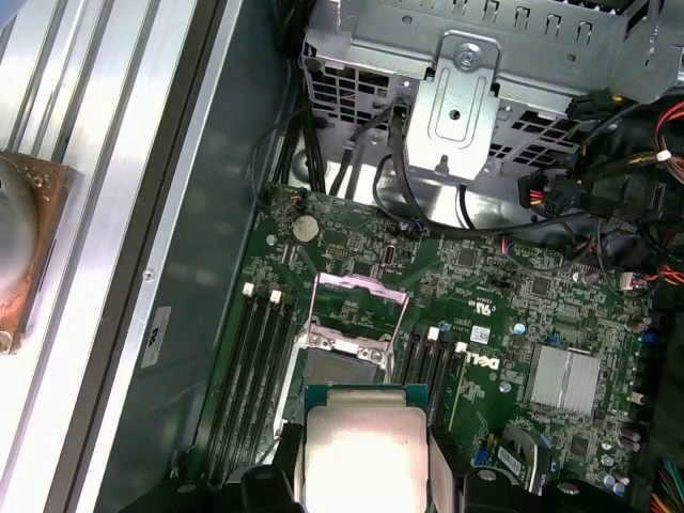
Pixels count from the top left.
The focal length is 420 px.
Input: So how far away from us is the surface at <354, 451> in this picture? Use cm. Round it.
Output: Roughly 15 cm.
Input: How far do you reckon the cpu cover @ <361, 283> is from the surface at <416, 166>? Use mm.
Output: Straight line: 79 mm.
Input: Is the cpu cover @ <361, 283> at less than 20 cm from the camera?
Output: no
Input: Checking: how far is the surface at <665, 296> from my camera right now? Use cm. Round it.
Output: It's 30 cm away.
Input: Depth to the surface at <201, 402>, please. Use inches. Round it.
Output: Somewhere near 12 in.
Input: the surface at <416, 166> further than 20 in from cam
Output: no
